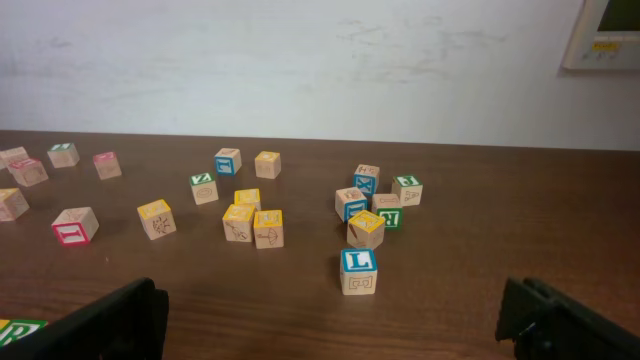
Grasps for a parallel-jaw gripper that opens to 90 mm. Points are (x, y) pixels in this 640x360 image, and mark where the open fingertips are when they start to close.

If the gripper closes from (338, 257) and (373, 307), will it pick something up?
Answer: Yes

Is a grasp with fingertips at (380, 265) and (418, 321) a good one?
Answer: No

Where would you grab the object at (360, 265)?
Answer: [[329, 278], [383, 277]]

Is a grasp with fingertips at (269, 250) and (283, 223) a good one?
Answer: Yes

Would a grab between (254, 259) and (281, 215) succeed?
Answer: Yes

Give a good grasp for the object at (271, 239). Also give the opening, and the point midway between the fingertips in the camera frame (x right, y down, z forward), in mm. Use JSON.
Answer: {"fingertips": [[259, 258], [287, 217]], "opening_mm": 75, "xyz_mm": [-49, 65, 370]}

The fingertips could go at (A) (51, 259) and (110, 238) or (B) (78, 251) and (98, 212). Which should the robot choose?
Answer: B

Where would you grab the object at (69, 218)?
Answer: [[46, 232], [111, 231]]

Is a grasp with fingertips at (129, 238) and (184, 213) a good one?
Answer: Yes

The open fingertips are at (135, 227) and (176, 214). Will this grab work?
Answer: Yes

